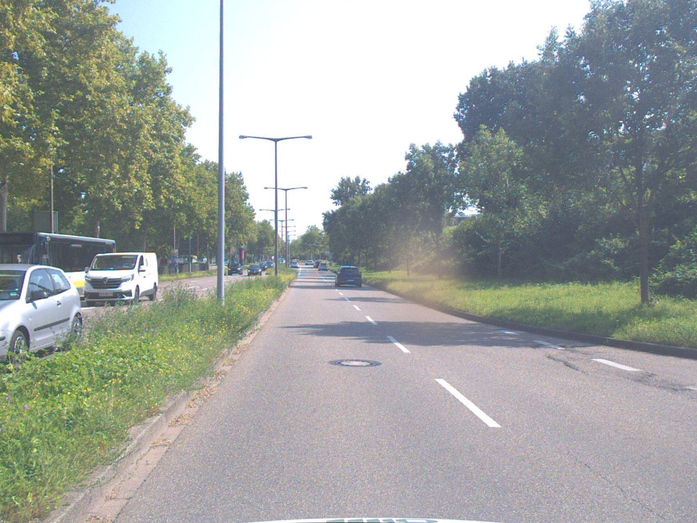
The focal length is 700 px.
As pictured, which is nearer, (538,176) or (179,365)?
(179,365)

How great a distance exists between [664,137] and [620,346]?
5771 mm

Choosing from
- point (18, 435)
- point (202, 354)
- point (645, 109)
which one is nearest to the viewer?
point (18, 435)

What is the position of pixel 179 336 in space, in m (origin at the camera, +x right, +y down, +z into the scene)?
(-2.53, 1.06, 10.51)

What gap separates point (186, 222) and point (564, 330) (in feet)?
177

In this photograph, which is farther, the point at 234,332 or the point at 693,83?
the point at 693,83

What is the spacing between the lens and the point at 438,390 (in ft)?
28.5

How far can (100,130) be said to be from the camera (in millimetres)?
33273

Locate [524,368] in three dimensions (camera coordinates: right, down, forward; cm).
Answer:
(272, 158, 1093)

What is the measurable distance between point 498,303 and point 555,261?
1340cm

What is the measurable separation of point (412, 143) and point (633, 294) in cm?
2849

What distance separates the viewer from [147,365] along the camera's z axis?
7.84 m

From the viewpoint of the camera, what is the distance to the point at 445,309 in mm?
24997

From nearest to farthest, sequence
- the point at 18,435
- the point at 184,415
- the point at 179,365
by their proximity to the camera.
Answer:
the point at 18,435 < the point at 184,415 < the point at 179,365

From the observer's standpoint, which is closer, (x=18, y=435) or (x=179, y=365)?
(x=18, y=435)

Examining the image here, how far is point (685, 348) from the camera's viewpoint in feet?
42.5

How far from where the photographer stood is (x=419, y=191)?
47.1m

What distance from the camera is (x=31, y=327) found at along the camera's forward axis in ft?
32.8

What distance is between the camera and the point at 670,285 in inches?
853

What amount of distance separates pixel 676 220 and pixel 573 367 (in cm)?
2075

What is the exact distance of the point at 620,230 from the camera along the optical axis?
3151 cm

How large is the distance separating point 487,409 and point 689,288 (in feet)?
48.6

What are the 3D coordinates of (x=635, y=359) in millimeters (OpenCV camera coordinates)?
(4970, 1615, 12201)
